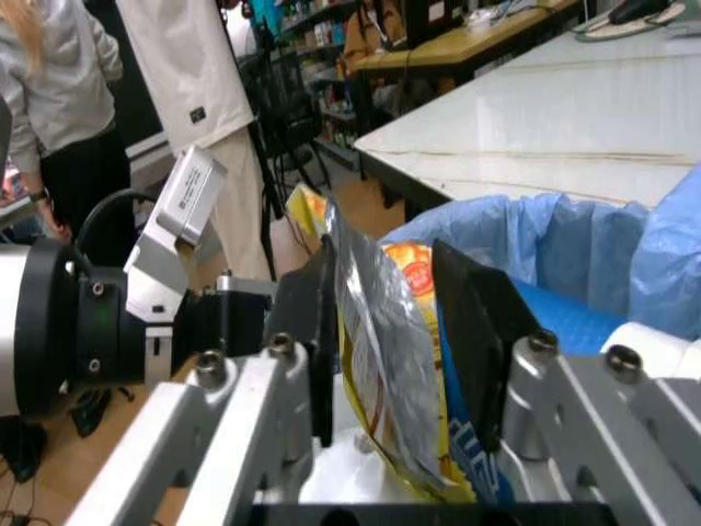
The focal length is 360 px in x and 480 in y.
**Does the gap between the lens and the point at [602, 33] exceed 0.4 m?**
yes

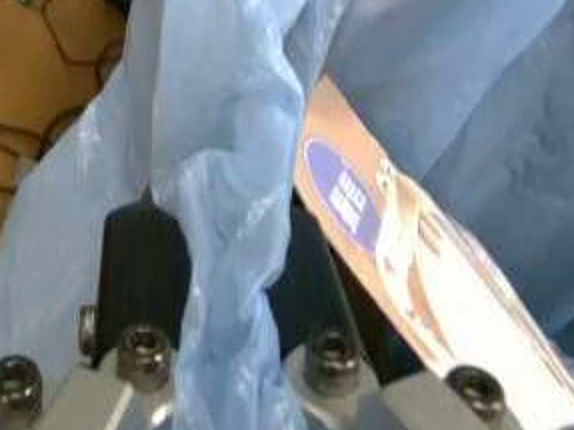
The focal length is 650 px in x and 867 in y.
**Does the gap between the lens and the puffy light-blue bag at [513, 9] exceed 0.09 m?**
yes

